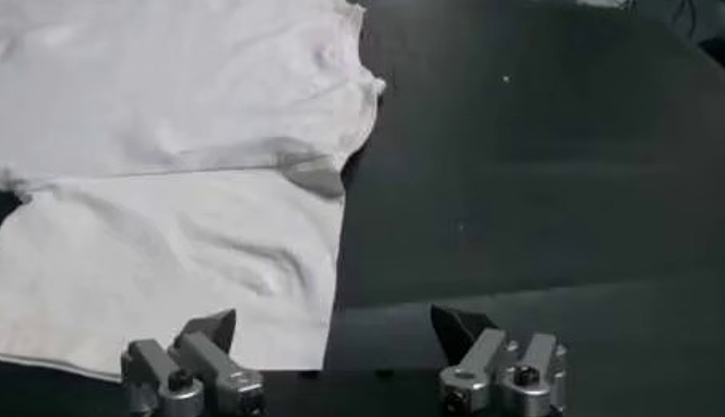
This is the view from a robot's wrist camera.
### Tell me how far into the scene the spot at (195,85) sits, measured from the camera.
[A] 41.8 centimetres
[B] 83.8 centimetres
[A]

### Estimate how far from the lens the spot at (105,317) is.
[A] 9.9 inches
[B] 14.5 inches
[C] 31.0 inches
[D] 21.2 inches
[A]

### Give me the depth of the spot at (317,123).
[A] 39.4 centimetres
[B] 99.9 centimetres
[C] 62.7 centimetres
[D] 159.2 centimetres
[A]

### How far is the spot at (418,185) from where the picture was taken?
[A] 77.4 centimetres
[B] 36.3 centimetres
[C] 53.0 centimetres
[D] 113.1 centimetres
[B]

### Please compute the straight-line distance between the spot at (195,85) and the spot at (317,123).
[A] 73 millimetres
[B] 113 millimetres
[B]

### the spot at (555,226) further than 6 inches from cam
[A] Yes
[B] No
[A]

